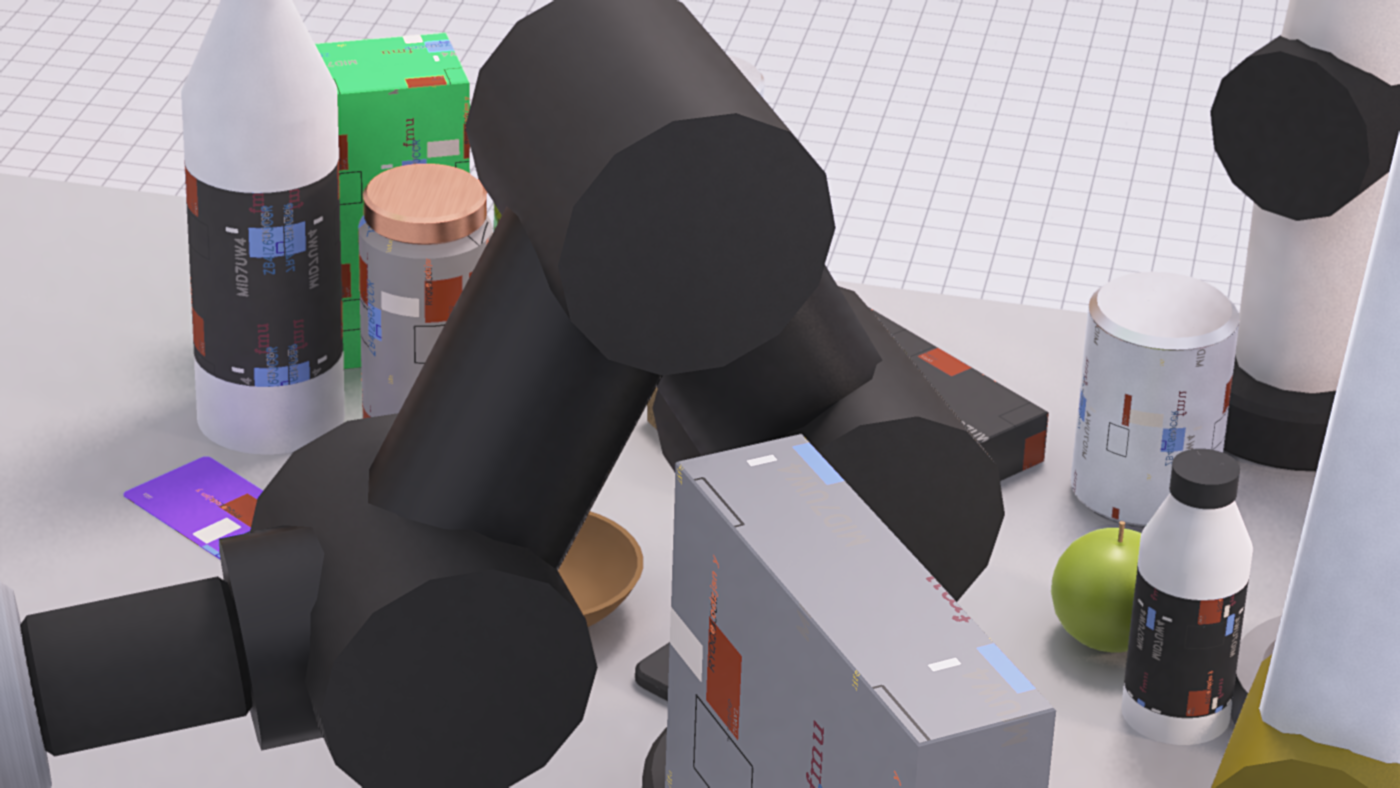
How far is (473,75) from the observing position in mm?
3920

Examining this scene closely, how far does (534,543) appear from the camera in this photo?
1.325 meters

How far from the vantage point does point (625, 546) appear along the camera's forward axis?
167.7cm

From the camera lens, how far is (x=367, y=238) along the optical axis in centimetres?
170.8

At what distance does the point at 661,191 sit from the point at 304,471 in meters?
0.200

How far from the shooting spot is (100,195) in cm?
201.7

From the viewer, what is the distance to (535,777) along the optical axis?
155.9cm

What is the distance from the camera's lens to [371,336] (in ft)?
5.680

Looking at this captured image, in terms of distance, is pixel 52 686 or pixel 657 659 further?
pixel 657 659

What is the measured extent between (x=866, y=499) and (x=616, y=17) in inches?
8.34

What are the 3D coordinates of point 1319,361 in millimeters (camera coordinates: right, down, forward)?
(316, -17, 1790)

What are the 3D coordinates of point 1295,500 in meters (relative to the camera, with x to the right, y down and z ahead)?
(0.301, 0.054, 1.776)

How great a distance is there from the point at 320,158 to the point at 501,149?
0.407 meters

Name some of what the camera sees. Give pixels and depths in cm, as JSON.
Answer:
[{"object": "card", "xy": [200, 502], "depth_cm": 174.2}, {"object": "bottle", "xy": [1189, 605], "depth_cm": 155.6}]

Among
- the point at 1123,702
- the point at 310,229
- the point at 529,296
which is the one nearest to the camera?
the point at 529,296

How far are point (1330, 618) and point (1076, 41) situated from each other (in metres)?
2.843

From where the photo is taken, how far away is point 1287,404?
1.789 meters

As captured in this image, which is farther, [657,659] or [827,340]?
[657,659]
